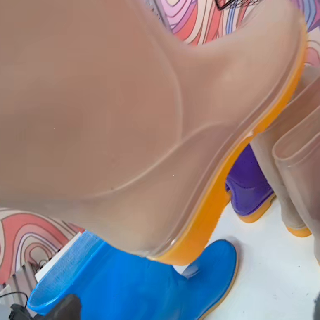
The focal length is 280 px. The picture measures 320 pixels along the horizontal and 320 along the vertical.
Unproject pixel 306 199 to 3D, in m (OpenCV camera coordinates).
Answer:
(0.192, 0.048, 0.339)

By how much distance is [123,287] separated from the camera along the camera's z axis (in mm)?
364

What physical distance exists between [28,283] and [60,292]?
0.57 m

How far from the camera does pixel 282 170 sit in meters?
0.32

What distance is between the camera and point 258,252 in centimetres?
53.3

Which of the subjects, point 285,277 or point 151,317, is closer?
point 151,317

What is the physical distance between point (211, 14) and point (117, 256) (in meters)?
0.66

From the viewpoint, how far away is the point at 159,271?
405mm

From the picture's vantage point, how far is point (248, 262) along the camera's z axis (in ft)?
1.74

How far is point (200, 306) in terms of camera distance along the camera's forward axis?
47.3 cm

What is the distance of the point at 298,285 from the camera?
45.2 centimetres

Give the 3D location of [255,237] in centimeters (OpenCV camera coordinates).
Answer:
(19.9, 15.1, 55.8)

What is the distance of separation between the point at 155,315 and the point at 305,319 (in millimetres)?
234

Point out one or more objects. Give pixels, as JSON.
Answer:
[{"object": "beige rain boot", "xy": [30, 74]}]

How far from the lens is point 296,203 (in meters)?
0.36

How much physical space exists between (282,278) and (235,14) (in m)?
0.59
